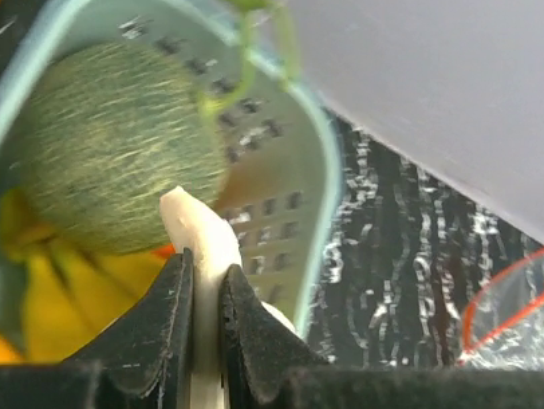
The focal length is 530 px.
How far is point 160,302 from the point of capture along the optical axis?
10.4cm

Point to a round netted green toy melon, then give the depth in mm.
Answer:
[118, 161], 245 mm

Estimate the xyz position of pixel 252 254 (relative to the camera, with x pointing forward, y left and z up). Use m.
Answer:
(0.351, 0.013, -0.033)

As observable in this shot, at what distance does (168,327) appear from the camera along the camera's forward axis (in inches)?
3.57

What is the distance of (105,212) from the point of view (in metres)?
0.250

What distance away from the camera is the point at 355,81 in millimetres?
598

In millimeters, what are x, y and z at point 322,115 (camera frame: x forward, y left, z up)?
(335, -31, 55)

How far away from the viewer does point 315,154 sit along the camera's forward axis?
34.1 cm

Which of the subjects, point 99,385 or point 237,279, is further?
point 237,279

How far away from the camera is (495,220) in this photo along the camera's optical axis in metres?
0.817

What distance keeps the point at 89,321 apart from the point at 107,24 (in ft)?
0.569

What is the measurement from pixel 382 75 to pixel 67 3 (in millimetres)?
409

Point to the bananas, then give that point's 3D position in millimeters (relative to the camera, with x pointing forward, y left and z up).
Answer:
[62,299], at (311, 129, -59)

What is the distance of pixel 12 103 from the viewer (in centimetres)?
21.6

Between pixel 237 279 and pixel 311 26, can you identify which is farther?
pixel 311 26

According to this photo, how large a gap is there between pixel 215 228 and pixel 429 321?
56.8 centimetres

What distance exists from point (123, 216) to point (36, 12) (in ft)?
0.839

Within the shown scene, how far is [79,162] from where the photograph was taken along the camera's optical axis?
9.58 inches

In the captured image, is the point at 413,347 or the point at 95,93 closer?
the point at 95,93
